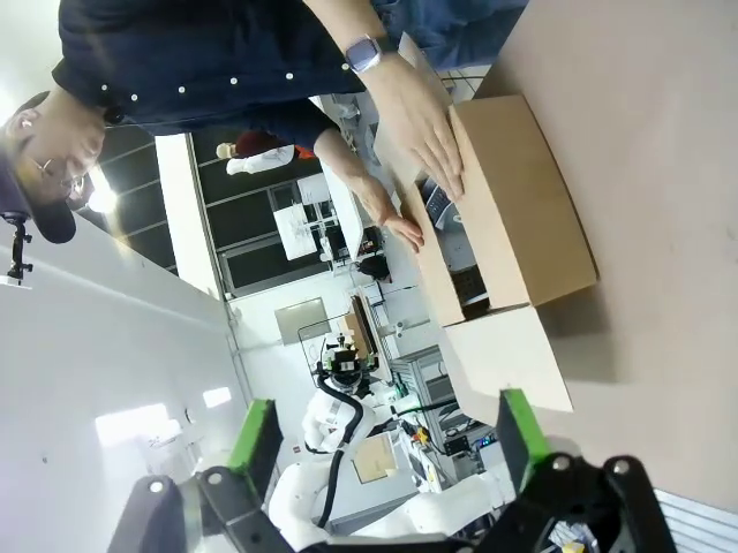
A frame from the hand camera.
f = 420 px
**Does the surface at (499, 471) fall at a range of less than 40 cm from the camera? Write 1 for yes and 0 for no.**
0

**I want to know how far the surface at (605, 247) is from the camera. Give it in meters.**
0.411 m

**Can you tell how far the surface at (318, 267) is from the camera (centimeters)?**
593.8 cm

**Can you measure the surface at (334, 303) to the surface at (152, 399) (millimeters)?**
3462 mm

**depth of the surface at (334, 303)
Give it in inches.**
237.3 in

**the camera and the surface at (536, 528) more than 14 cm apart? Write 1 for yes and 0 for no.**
0

